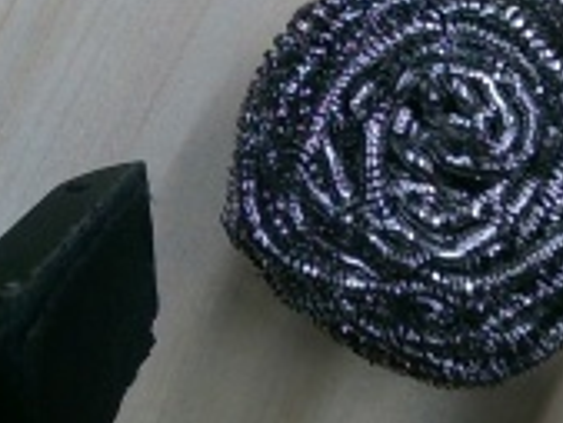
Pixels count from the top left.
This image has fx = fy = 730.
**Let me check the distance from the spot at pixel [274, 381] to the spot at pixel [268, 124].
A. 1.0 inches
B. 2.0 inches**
B

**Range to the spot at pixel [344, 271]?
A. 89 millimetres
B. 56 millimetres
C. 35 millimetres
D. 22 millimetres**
A

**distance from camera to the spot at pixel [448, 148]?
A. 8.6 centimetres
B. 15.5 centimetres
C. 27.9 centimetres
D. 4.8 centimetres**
A

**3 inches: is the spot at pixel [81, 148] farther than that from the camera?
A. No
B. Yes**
B

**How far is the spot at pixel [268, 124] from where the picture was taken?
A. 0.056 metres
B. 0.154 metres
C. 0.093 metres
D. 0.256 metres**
C

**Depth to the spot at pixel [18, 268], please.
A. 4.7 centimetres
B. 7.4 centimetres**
B

